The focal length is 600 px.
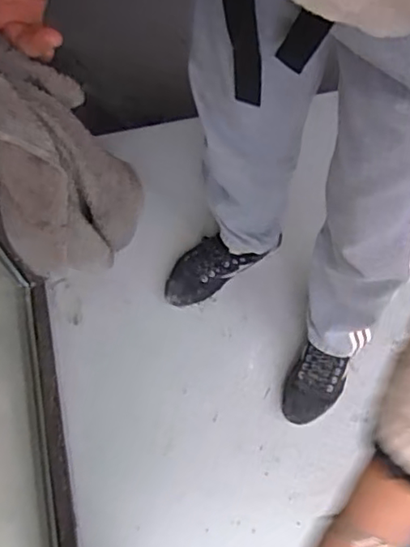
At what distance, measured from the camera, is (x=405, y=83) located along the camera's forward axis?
22.15 inches

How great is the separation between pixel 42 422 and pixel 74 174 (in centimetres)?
70.9

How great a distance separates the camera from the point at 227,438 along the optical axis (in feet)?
3.54

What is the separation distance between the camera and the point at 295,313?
3.778 feet

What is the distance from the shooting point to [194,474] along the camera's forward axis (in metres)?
1.05

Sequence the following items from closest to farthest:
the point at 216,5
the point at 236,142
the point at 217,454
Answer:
the point at 216,5 → the point at 236,142 → the point at 217,454

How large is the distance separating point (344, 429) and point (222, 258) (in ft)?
1.26

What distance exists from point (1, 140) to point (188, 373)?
76.2cm

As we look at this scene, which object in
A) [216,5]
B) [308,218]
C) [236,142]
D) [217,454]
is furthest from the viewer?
[308,218]

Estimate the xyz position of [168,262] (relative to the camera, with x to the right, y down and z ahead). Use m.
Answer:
(-0.073, -0.020, 1.231)

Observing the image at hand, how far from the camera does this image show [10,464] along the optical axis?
1201 mm

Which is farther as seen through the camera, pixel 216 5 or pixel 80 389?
pixel 80 389

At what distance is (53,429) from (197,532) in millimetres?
315

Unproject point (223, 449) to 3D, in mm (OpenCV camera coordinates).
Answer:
(33, 318, 1071)

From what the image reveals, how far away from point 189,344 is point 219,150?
434 millimetres

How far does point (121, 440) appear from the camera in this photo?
3.554 feet

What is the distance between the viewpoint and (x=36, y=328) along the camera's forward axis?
1149 millimetres

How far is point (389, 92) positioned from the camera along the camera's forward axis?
0.59 metres

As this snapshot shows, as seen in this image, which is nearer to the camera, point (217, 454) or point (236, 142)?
point (236, 142)

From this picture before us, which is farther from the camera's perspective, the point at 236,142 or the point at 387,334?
the point at 387,334

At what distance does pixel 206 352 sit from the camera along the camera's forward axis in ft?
3.77

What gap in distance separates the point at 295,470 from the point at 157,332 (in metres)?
0.37

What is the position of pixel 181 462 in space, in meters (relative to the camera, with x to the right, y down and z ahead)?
(-0.041, 0.340, 1.066)
